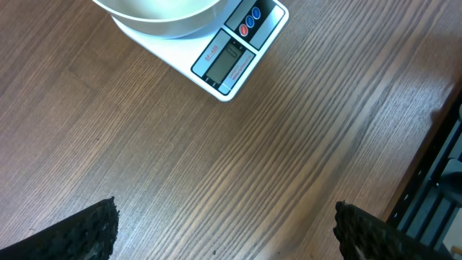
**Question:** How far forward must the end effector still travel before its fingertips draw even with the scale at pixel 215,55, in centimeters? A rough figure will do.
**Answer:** 23 centimeters.

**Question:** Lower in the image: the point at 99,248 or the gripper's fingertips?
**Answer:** The point at 99,248.

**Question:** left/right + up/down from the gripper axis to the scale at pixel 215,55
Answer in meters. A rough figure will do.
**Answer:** Left 0.02 meters; up 0.03 meters.

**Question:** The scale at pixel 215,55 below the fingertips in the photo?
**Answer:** No.

